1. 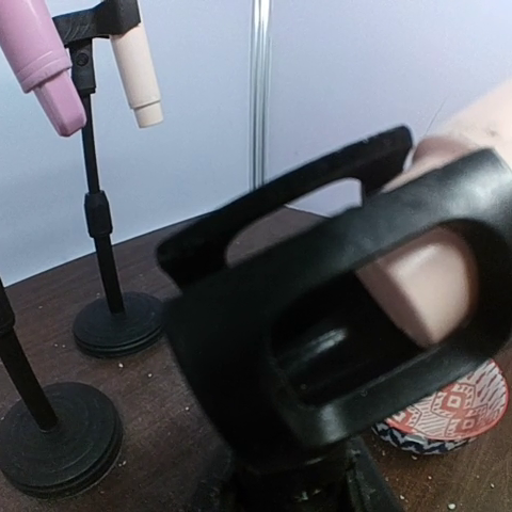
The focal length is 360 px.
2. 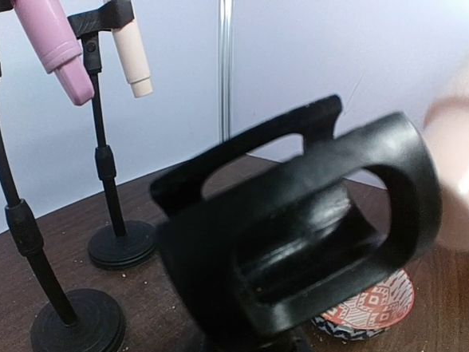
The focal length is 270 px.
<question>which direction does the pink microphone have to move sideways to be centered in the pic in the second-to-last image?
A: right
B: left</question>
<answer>A</answer>
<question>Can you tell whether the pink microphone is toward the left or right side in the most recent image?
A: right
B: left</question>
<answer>B</answer>
